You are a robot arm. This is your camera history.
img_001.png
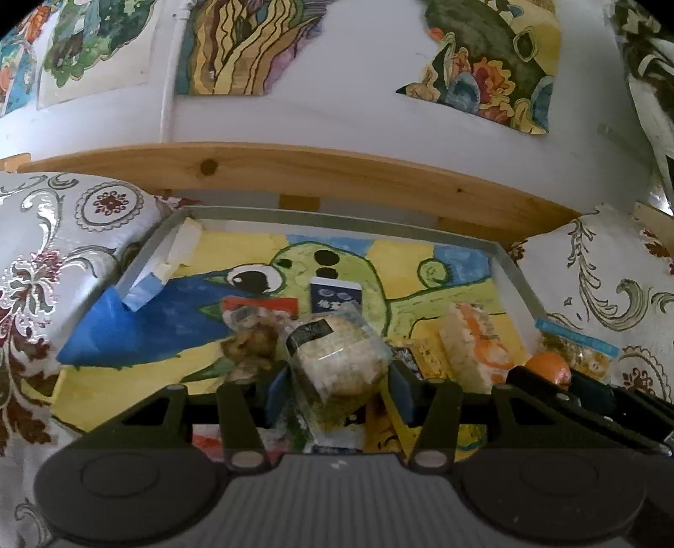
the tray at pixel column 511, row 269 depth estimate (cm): 29
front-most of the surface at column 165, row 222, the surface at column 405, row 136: surface at column 165, row 222
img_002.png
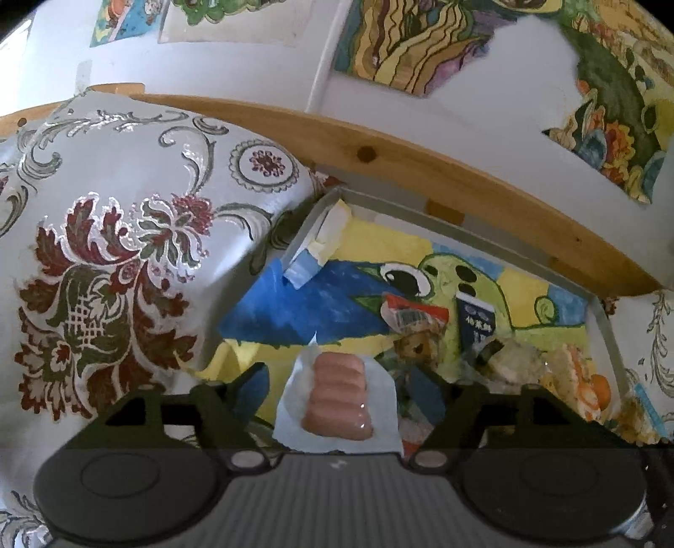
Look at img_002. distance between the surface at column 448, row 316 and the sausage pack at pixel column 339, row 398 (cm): 14
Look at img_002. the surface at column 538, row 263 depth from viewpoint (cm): 34
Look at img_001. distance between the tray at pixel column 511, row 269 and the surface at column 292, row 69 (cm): 35
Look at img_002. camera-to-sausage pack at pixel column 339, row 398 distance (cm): 16
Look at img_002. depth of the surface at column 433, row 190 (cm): 33
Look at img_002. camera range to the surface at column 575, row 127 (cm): 29
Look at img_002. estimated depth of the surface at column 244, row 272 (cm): 23
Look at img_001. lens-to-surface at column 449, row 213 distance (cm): 34
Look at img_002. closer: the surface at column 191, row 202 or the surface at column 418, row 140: surface at column 191, row 202
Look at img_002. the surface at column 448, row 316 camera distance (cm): 26
